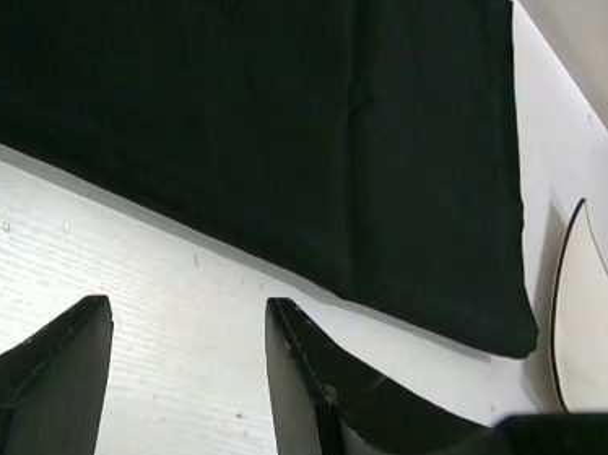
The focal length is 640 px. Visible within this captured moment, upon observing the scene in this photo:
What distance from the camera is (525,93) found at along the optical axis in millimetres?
644

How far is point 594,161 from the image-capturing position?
2.613ft

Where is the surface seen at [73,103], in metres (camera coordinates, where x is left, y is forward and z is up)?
(0.083, 0.223, 0.045)

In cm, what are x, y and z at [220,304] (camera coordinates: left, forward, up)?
(3.8, 28.5, -3.5)

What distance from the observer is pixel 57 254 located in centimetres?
22.6

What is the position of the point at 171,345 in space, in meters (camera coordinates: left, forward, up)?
(0.055, 0.261, -0.049)

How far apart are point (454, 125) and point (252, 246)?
0.244 meters

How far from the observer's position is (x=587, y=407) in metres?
0.623

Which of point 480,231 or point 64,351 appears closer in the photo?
point 64,351

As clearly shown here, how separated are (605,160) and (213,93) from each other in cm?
69.2

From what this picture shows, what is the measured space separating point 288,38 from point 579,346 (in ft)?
1.509

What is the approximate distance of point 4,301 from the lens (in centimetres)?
20.7

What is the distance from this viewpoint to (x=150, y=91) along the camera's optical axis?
10.02 inches

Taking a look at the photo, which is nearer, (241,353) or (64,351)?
(64,351)

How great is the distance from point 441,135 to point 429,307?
12.9 cm

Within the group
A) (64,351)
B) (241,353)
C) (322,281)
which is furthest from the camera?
(322,281)

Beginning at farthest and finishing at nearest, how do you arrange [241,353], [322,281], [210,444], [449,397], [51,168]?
1. [449,397]
2. [322,281]
3. [241,353]
4. [210,444]
5. [51,168]

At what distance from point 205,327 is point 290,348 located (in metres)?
0.173

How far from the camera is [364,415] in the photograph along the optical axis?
0.080m

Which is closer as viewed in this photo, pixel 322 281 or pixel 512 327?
pixel 322 281

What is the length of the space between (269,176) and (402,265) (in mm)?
121

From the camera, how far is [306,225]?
31.8 centimetres

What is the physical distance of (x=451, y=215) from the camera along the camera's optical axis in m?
0.450
